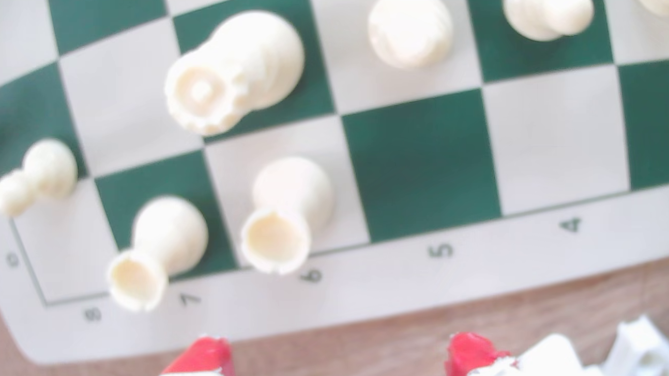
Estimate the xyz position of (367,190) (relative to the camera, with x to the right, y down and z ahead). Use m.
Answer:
(0.009, 0.001, 0.167)

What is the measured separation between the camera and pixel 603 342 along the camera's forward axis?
7.03 inches

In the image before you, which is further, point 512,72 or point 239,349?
point 239,349

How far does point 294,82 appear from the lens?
155 mm

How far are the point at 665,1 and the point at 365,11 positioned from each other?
0.253ft

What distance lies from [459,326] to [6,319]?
6.07 inches

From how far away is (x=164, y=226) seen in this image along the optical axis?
162 mm

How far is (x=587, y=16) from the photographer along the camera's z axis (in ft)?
0.396

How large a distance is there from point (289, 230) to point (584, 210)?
0.269ft

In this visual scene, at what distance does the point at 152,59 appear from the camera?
0.158 meters

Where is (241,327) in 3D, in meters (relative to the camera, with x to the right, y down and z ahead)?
(-0.028, 0.041, 0.183)

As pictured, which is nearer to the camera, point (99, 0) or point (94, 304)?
point (99, 0)

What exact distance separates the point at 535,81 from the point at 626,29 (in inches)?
1.16

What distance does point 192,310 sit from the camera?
0.598 feet

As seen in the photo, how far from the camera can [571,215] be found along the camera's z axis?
0.540 ft

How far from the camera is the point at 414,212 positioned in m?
0.168

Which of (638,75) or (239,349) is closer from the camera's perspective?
(638,75)

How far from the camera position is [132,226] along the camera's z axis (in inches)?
6.90

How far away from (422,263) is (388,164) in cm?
3.0

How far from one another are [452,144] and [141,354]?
116 millimetres

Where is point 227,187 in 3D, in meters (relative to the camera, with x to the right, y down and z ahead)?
(-0.029, 0.000, 0.169)
